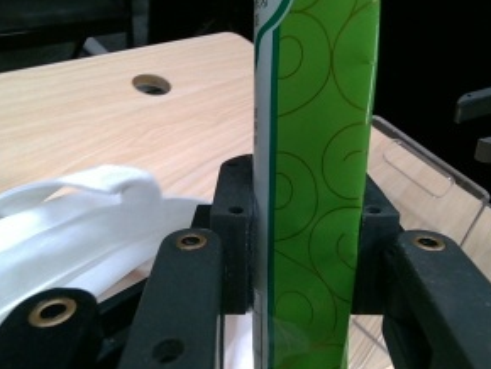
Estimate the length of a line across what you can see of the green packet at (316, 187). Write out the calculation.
Actual size ≈ 2.3 cm
Opposite edges: (254, 187), (363, 187)
Size in the image = 363 - 254 = 109 px
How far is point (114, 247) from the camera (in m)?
0.23
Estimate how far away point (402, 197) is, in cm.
46.5
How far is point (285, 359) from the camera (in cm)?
8.7
